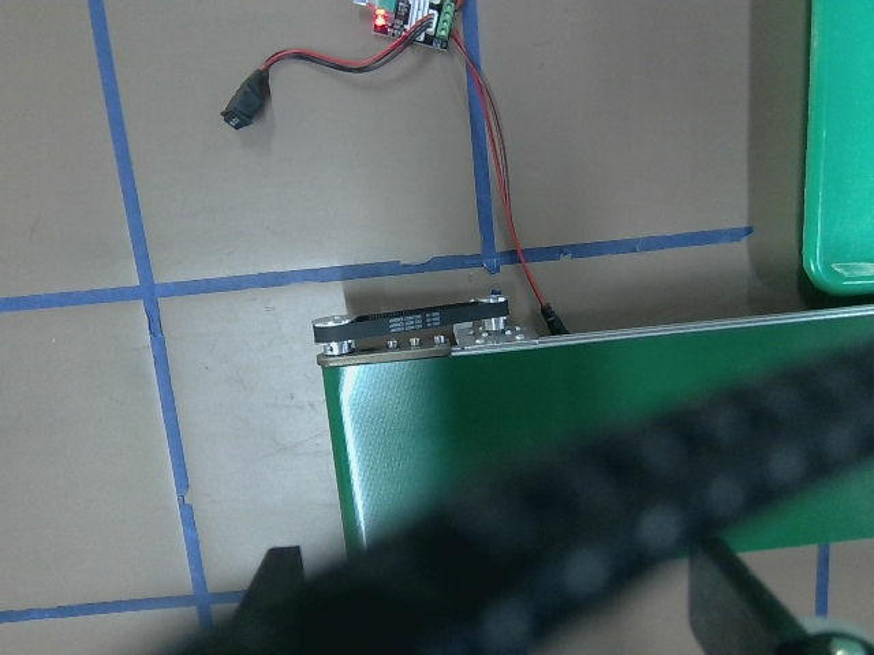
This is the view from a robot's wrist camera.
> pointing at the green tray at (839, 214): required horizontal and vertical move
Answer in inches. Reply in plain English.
That's 10.2 in to the right and 4.1 in up.
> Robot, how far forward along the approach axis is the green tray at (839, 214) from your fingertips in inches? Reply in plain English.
Estimated 11.5 in.
